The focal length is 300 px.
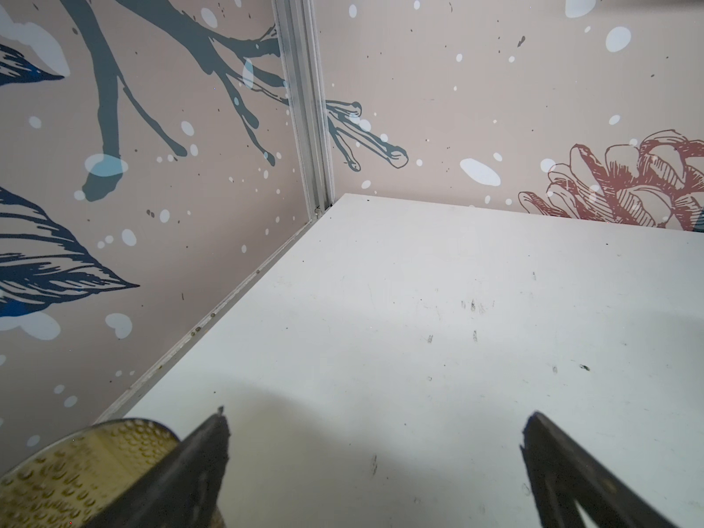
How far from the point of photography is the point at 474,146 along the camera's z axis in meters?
0.425

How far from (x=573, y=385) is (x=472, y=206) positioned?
30.8 centimetres

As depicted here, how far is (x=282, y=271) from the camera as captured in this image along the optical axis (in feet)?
1.185

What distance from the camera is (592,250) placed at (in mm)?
339

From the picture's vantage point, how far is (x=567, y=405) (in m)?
0.202

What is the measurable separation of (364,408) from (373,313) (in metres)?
0.091

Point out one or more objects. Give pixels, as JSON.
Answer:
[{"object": "amber glass", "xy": [77, 467]}]

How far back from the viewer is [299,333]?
11.09 inches

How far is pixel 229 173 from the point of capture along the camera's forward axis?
384 millimetres

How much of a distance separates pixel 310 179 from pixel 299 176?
2.0 cm

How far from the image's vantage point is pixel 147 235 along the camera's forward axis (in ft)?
1.000

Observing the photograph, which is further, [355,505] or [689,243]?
[689,243]

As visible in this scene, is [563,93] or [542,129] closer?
[563,93]

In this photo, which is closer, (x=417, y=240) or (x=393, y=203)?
(x=417, y=240)

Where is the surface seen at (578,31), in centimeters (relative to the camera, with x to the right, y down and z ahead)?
(26.6, -25.5, 32.2)

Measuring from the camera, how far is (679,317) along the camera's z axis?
250mm

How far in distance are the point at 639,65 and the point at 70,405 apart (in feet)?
2.155

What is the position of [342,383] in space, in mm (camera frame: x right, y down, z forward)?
(-7, 87, 237)
